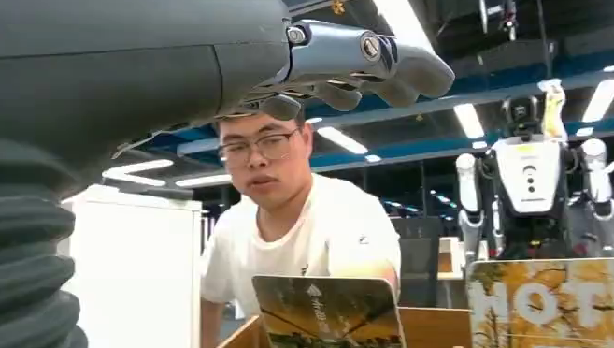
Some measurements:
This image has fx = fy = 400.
Estimate the distance from the camera to the spot at (563, 302). [m]

about 0.08 m

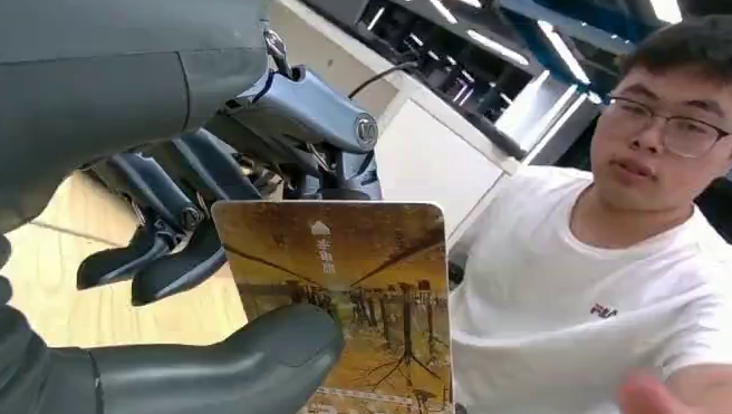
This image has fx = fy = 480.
Estimate the distance from the camera to the spot at (697, 242). [m]

about 0.51 m

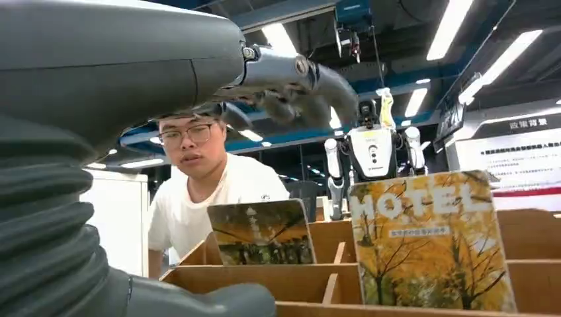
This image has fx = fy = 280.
Estimate the distance from the camera to the spot at (436, 252). [m]

about 0.10 m

